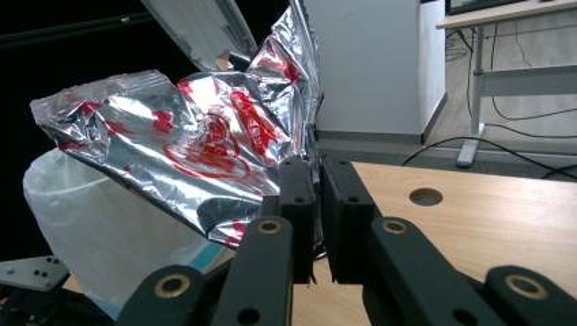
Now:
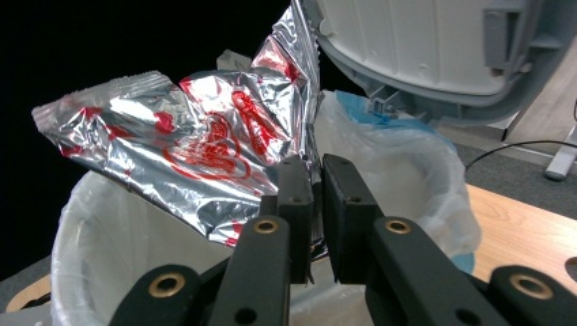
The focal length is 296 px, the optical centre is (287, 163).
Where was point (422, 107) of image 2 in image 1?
hidden
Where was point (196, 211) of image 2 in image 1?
moved
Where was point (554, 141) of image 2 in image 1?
[460, 137]
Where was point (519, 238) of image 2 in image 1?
[383, 186]
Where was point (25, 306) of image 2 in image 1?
out of view
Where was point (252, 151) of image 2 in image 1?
moved
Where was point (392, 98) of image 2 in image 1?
hidden
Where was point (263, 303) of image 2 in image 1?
on the gripper
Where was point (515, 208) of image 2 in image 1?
[383, 169]
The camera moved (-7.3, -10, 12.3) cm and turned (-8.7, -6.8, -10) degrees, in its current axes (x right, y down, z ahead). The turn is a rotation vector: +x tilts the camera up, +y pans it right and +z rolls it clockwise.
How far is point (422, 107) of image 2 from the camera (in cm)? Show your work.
Same point in image 1: hidden, so can't triangulate
Estimated depth ≈ 18.5 cm
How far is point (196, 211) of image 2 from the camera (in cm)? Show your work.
Same point in image 1: it moved, so can't triangulate
Estimated depth ≈ 10.9 cm
